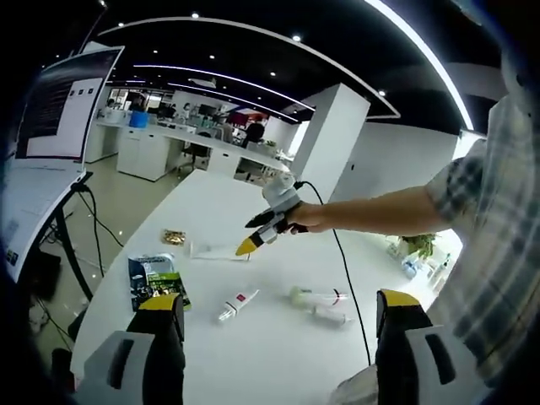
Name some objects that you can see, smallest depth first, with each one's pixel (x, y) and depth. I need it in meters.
white desk: [273, 353], 0.245 m
white tube: [232, 306], 0.285 m
brown snack packet: [169, 237], 0.408 m
green potted plant: [422, 245], 0.810 m
white desk: [148, 153], 1.910 m
black office chair: [195, 150], 2.868 m
computer monitor: [204, 110], 4.620 m

